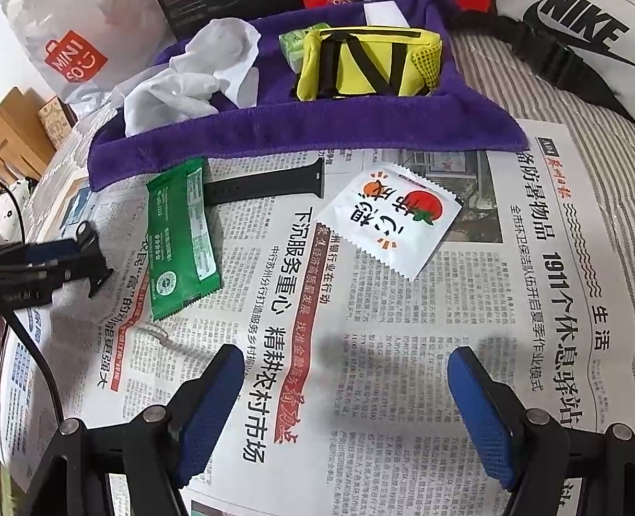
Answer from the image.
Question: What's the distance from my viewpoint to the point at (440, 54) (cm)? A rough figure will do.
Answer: 18

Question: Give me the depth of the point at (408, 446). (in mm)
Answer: 117

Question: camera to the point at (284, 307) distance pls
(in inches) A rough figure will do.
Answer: 7

